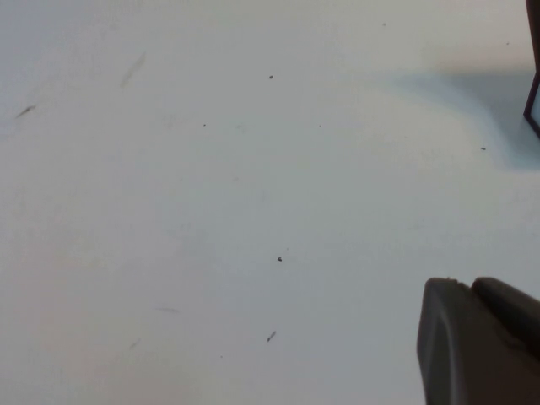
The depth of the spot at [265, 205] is 30.4 cm.
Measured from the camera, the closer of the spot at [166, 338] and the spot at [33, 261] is the spot at [166, 338].
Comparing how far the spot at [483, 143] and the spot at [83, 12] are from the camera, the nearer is the spot at [483, 143].
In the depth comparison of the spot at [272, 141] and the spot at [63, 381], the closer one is the spot at [63, 381].
